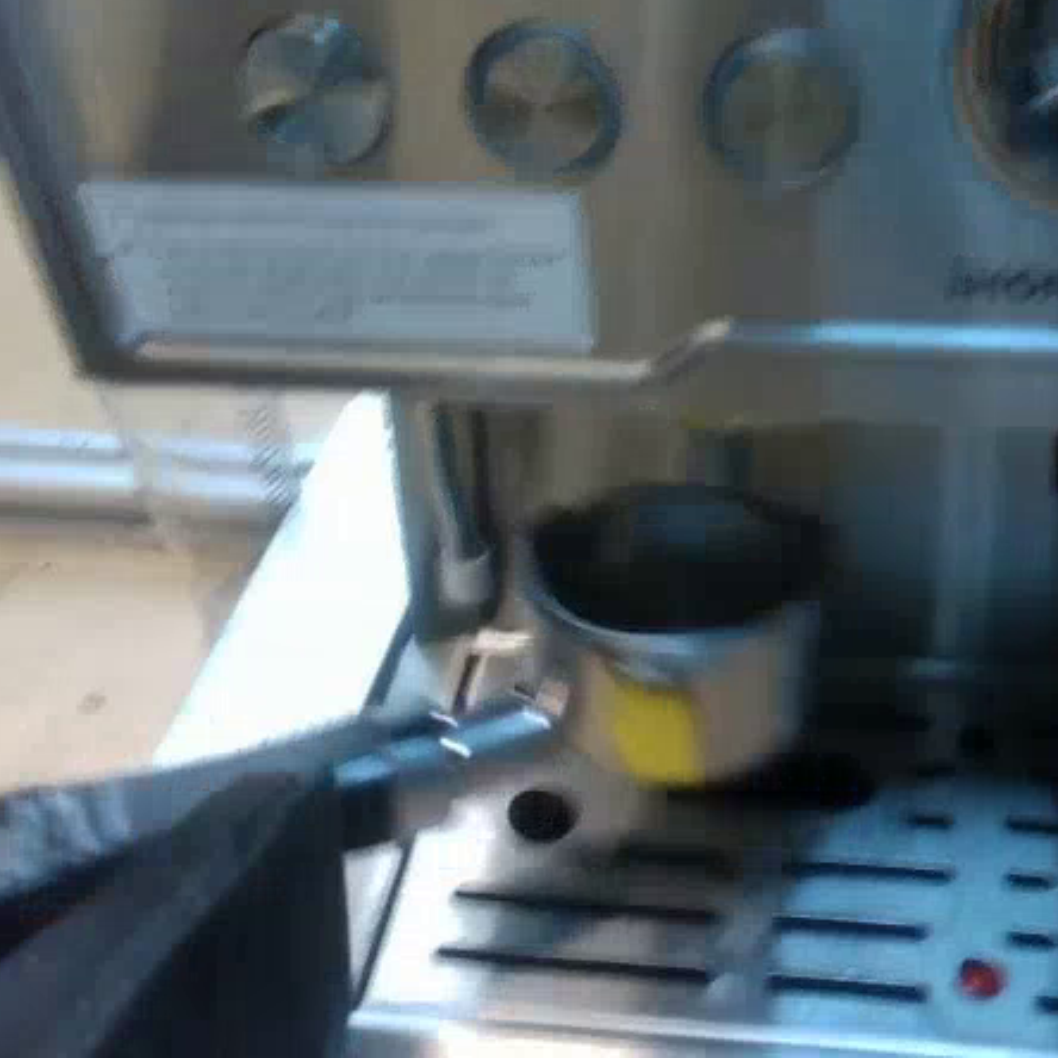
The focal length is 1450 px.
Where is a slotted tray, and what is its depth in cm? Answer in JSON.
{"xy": [944, 892], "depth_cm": 35.2}
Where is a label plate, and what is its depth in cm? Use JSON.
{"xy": [337, 260], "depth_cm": 20.7}
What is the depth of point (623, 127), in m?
0.188
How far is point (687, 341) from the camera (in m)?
0.210
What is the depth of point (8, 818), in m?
0.249
